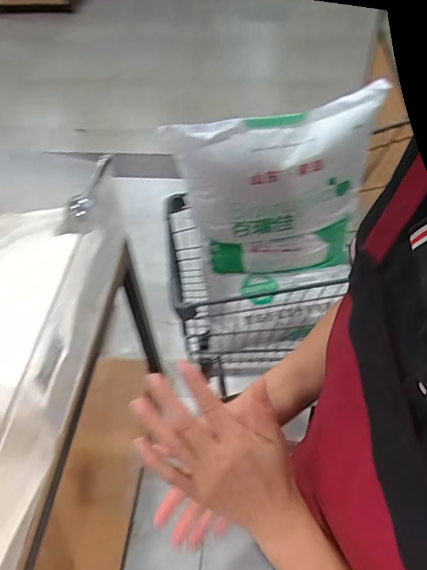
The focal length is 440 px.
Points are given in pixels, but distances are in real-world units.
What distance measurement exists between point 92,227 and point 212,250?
1.039ft

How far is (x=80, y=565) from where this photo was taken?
46.29 inches

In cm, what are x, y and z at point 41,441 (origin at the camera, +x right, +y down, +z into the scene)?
(-28.0, 25.5, 72.2)

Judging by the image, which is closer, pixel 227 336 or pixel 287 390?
pixel 287 390

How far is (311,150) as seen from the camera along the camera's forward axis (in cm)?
87.0

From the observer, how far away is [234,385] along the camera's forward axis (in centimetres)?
148.5

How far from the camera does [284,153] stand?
0.862 m

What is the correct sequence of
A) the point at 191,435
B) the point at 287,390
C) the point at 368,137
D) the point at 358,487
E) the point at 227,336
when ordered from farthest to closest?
1. the point at 227,336
2. the point at 368,137
3. the point at 287,390
4. the point at 191,435
5. the point at 358,487

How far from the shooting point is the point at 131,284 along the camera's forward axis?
5.053 feet

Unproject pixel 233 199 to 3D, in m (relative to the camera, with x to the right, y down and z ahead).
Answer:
(0.042, -0.176, 0.910)

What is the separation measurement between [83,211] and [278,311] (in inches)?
18.78

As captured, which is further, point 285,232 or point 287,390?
point 285,232

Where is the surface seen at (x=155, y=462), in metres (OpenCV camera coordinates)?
(-0.045, 0.137, 0.342)

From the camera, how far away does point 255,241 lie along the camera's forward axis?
3.321 feet

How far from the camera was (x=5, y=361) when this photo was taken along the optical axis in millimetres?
816

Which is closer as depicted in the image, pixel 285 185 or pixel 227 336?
pixel 285 185

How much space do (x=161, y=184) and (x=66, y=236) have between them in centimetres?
127.4

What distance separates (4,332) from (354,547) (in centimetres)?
74.2

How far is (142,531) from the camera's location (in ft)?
4.093

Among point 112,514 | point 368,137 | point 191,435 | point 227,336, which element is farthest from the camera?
point 112,514

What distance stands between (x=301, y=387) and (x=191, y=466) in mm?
174

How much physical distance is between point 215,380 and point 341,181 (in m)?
0.865

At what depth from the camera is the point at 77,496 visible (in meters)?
1.241
